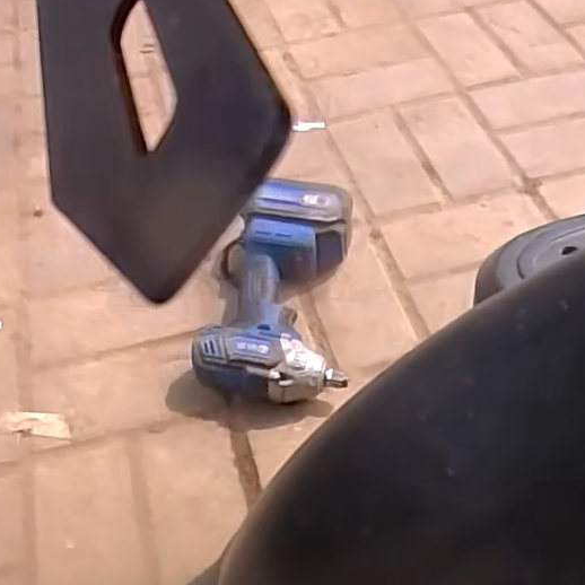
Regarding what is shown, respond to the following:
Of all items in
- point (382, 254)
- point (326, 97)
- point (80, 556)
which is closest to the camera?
point (80, 556)

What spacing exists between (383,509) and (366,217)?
2.092 feet

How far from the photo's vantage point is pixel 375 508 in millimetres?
213

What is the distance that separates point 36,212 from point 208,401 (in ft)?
1.154

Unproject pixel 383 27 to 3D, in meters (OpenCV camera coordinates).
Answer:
(0.136, -0.397, 1.080)

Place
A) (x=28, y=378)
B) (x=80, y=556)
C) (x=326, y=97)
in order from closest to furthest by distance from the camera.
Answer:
(x=80, y=556)
(x=28, y=378)
(x=326, y=97)

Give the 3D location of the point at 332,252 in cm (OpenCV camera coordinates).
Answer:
(4.2, -4.3, 76.6)

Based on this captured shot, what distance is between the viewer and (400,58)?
1.029 meters

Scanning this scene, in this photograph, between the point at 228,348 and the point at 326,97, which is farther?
the point at 326,97

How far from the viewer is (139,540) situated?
2.078ft

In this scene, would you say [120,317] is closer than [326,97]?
Yes

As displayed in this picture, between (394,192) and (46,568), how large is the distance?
1.807ft

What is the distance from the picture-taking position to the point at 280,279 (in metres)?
0.775

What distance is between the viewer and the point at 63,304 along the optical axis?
77.3cm

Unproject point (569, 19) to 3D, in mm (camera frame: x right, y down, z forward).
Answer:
(414, -407, 1080)

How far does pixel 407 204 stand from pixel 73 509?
1.638 ft

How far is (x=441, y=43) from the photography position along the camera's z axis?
3.413 ft

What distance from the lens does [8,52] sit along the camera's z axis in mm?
1104

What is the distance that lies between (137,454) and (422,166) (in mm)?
483

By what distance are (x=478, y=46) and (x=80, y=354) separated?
27.80 inches

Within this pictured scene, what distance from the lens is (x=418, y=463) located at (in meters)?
0.207

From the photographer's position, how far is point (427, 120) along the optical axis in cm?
94.0

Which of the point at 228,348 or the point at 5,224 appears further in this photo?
the point at 5,224
